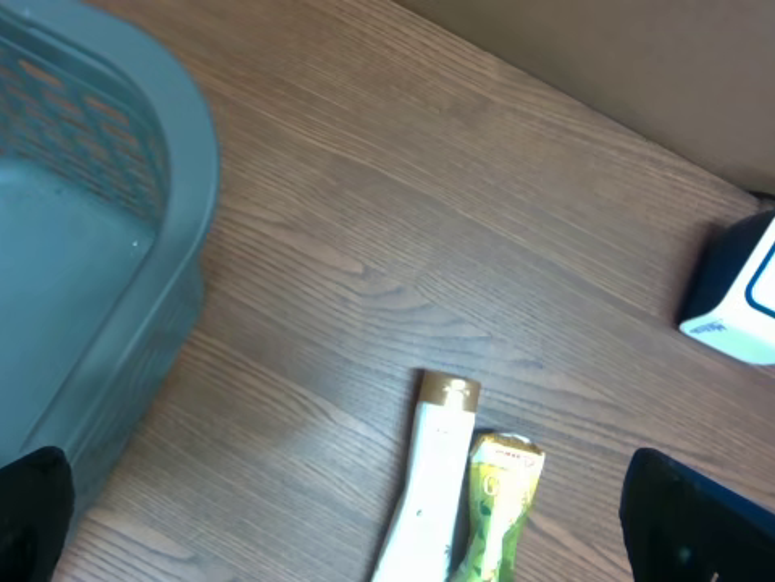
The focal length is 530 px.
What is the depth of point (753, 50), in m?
0.394
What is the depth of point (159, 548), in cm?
42.8
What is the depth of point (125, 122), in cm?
25.1
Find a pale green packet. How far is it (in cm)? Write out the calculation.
Location: (506, 459)
Opposite edges: (469, 505), (526, 514)
Size in the image = sqrt((526 - 469)**2 + (514 - 505)**2) = 58 px
Actual size ~ 4.5 cm
Depth = focal length * actual size / size in the image = 530 * 4.5 / 58 = 41.1 cm
